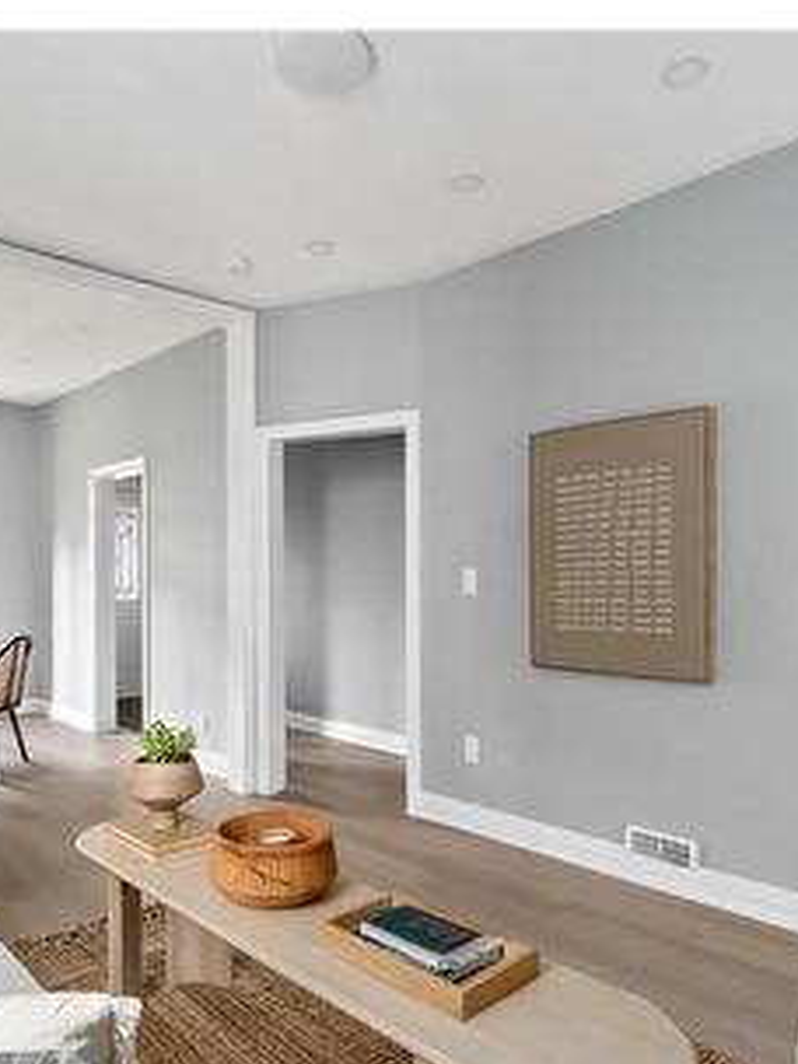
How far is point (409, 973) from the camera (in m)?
1.37
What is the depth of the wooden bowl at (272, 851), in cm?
168.4
